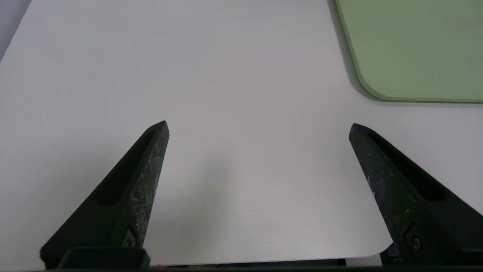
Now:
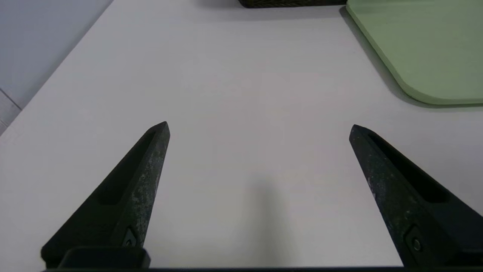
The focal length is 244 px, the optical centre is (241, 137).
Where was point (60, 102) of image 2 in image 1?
[34, 69]
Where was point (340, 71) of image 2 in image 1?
[312, 56]
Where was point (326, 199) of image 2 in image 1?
[282, 180]
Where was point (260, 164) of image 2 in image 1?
[232, 147]
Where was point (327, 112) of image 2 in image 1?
[294, 99]
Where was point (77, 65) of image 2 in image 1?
[44, 22]
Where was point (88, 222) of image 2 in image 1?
on the gripper
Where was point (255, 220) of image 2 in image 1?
[225, 195]
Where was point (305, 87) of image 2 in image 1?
[278, 71]
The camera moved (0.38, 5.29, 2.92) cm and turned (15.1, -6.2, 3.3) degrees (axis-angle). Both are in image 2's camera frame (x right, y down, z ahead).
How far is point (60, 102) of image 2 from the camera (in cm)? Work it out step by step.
In image 1: (34, 69)
Lens distortion: small
With the camera's turn undone = (34, 69) rotated by (-15.1, 6.2, -3.3) degrees = (79, 148)
Shift in y = 148 - 102 = 46 px
Pixels from centre = 148 - 137 = 11 px
Depth = (focal length · move down - pixels from centre · move ahead) / shift = (244 · 5.29 - 11 · 2.92) / 46 = (1290.76 - 32.12) / 46 = 1258.64 / 46 = 27.4 cm
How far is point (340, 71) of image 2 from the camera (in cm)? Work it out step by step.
In image 1: (312, 56)
Lens distortion: small
With the camera's turn undone = (312, 56) rotated by (-15.1, 6.2, -3.3) degrees = (334, 117)
Shift in y = 117 - 71 = 46 px
Pixels from centre = 117 - 137 = -20 px
Depth = (focal length · move down - pixels from centre · move ahead) / shift = (244 · 5.29 - (-20) · 2.92) / 46 = (1290.76 - (-58.4)) / 46 = 1349.16 / 46 = 29.3 cm
